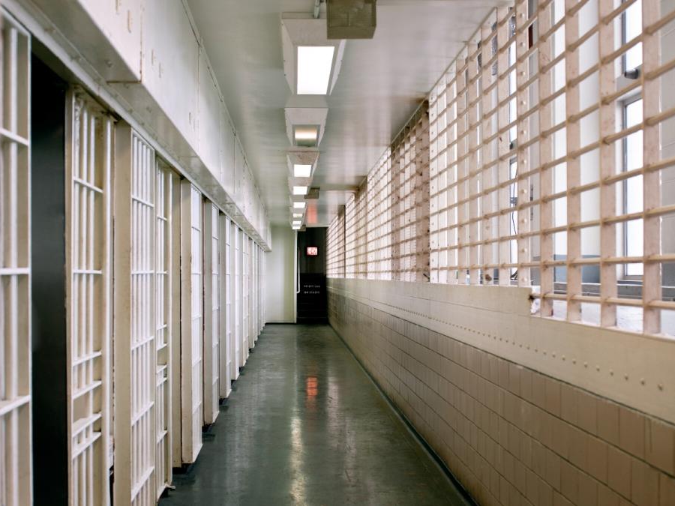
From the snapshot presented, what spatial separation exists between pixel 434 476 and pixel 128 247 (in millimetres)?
3165

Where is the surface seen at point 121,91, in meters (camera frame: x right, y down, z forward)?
(-1.01, -0.76, 2.73)

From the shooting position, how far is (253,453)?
5.45 m

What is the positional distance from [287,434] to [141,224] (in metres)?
3.32

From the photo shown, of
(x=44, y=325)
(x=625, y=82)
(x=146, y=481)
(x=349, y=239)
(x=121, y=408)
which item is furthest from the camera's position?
(x=349, y=239)

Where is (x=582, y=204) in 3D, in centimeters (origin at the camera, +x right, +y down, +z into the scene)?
(320, -64, 777)

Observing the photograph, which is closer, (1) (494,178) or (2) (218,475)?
(1) (494,178)

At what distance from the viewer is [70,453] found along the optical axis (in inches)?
95.4

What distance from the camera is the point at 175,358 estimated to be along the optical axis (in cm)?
484

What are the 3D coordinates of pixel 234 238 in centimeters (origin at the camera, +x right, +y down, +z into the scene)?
(-161, -23, 913)

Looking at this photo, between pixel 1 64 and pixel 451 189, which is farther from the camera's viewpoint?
pixel 451 189

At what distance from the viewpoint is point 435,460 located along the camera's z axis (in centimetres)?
523

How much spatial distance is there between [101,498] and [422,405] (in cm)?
356

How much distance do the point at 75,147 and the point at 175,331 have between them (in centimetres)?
243

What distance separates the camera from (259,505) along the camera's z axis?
4.19 metres

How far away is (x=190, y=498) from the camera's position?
4.29m

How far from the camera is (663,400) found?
203 centimetres

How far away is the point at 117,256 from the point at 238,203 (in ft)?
13.8

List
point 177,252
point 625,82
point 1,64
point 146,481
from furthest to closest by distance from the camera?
point 625,82
point 177,252
point 146,481
point 1,64

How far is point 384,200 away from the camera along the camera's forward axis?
8.67 m

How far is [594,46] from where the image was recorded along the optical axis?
7561mm

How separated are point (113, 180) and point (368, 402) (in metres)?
5.35

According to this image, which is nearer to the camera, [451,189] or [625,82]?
[451,189]
